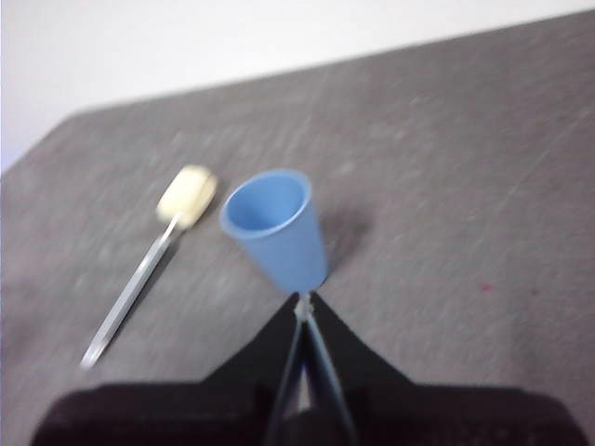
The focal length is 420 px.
lens-to-surface at (283, 229) distance - 33 centimetres
farther from camera (the brush at (153, 255) vs the cup at (277, 229)) - the brush
closer: the surface at (401, 311) or the surface at (522, 353) - the surface at (522, 353)
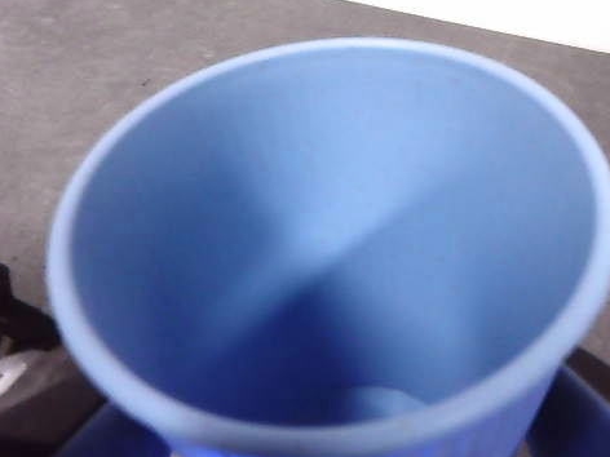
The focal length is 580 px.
lens-to-blue ribbed cup at (330, 278) distance - 14 centimetres
farther from camera (the surface at (609, 160) vs the surface at (462, 274)) - the surface at (609, 160)
closer: the surface at (272, 328) or the surface at (397, 29) - the surface at (272, 328)
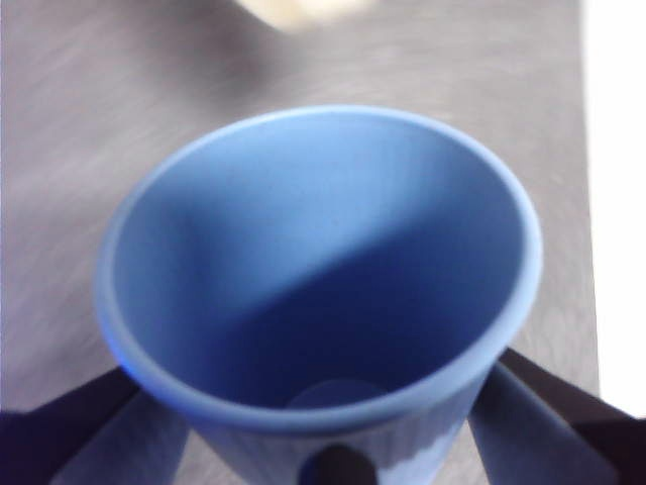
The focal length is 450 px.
lens-to-cup at (323, 284) distance - 12 centimetres
farther from camera (the surface at (367, 326) vs the surface at (401, 43)) - the surface at (401, 43)
closer: the surface at (533, 369) or the surface at (203, 122) - the surface at (533, 369)
